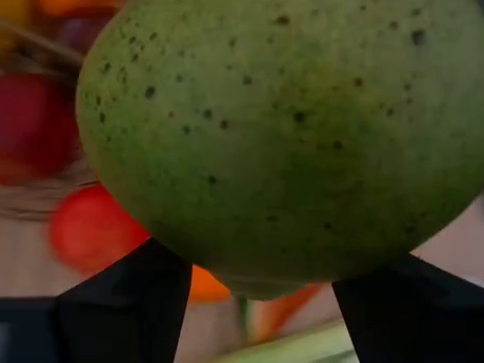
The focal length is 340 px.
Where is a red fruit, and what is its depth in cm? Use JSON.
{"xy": [21, 125], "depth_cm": 23.5}
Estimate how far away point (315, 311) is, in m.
0.314
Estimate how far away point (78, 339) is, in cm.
4.0
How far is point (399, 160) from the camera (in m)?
0.049
